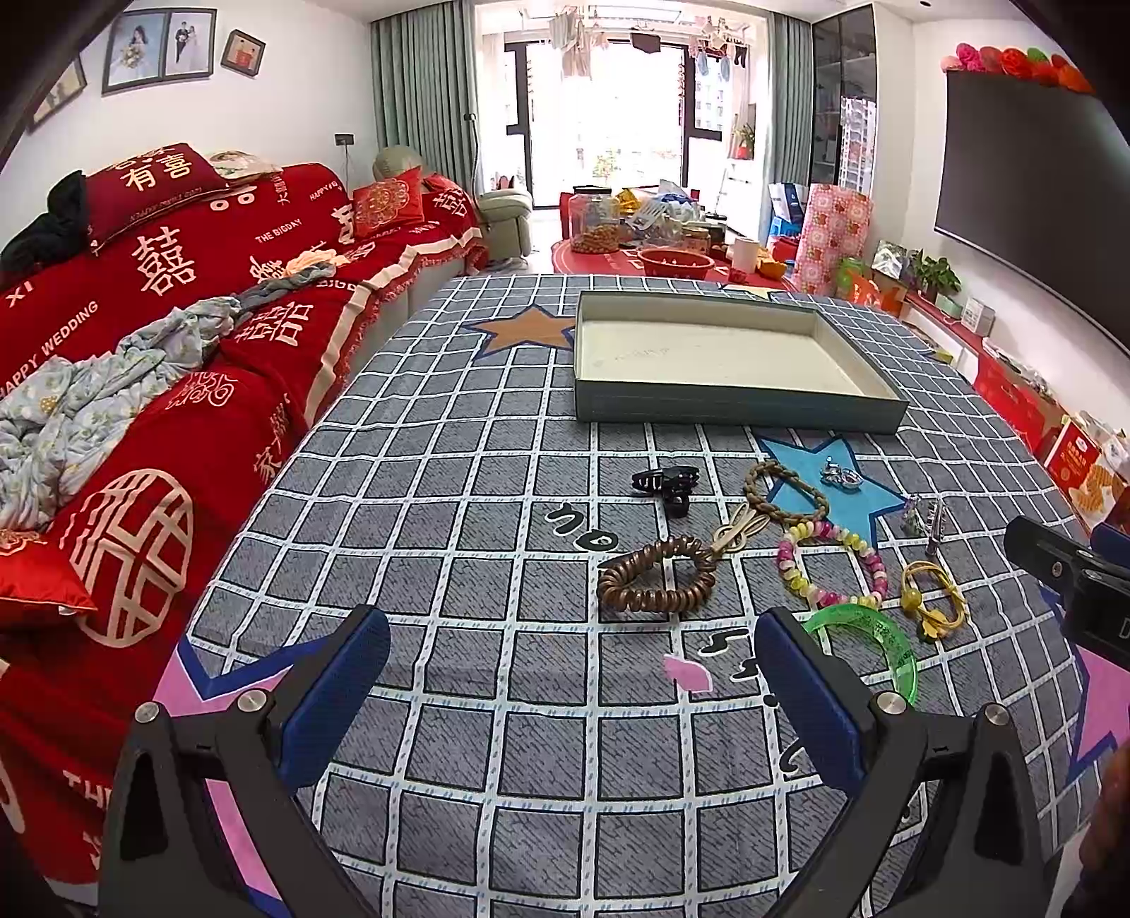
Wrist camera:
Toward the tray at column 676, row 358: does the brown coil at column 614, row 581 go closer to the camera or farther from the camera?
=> Farther
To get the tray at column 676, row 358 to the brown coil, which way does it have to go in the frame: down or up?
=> Down
